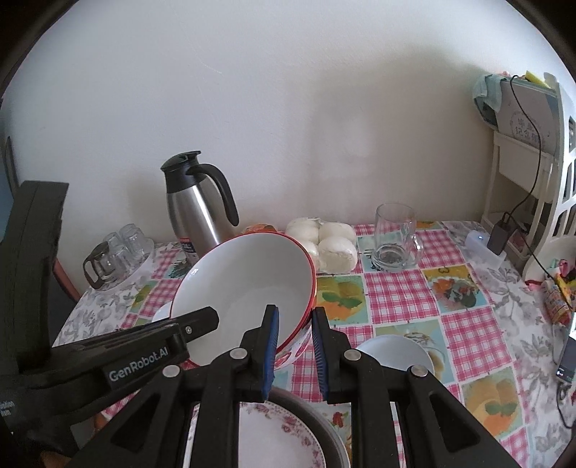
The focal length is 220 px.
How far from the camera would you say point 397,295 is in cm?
35.5

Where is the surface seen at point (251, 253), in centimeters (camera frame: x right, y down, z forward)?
(-3.3, 0.0, 18.1)

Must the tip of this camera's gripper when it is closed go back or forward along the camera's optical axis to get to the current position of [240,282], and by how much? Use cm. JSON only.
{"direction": "forward", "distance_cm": 5.9}

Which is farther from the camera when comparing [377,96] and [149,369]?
[377,96]

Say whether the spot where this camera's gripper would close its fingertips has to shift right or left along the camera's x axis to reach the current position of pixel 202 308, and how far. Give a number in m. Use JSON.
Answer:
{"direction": "left", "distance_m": 0.067}

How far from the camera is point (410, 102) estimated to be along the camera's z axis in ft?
1.256

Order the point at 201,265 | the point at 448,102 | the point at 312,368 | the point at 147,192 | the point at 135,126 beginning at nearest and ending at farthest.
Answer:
1. the point at 201,265
2. the point at 312,368
3. the point at 448,102
4. the point at 135,126
5. the point at 147,192

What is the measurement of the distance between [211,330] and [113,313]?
502mm

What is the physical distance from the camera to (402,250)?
1.260 feet

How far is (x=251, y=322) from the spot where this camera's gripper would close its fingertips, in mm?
55

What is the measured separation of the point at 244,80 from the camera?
391 millimetres

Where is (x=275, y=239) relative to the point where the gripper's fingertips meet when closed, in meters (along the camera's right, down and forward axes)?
(-0.014, -0.047, 0.038)

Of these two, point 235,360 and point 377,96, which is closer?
point 235,360

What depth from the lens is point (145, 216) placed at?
2.068 ft

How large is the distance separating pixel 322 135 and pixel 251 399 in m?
0.527

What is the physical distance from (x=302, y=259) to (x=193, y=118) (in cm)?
52.8

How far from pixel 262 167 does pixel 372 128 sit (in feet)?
0.953

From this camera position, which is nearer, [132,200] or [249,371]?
[249,371]

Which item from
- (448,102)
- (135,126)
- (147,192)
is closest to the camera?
(448,102)

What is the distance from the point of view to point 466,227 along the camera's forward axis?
470mm

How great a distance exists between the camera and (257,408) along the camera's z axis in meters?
0.208

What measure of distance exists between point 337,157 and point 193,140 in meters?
0.376

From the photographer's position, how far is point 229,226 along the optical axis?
1.553 feet

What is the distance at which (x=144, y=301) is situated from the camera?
445mm

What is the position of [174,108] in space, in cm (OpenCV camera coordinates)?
(-31.0, -38.2, 43.0)

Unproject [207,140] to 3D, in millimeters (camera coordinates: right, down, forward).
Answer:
(-216, -290, 487)

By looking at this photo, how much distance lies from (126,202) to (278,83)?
2.039 ft
